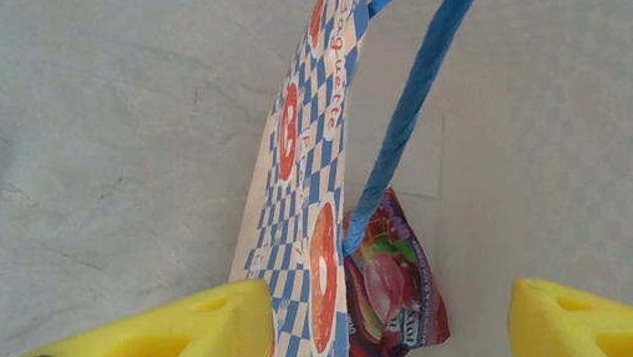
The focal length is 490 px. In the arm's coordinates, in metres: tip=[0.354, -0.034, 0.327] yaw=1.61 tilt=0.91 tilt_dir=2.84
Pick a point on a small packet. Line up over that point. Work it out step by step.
Small packet: at (388, 300)
Where the gripper would land: (324, 310)
Offset right in the picture ≈ 0.113 m
Offset up in the picture ≈ 0.012 m
Picture right, in the arm's axes = (cos(yaw), sin(yaw)) = (cos(1.61), sin(1.61)) = (-0.039, 0.999)
Picture up, in the arm's axes = (-sin(yaw), cos(yaw)) = (-0.999, -0.039)
Move = offset right × picture right + offset up × picture up = 0.113 × (-0.039, 0.999) + 0.012 × (-0.999, -0.039) = (-0.016, 0.112) m
Goal = tip + move = (0.354, -0.034) + (-0.016, 0.112) = (0.338, 0.078) m
Length of the move = √((-0.016)² + 0.112²) = 0.113 m
Lined up before moving (within 0.02 m)? 0.113 ≥ 0.02, so no
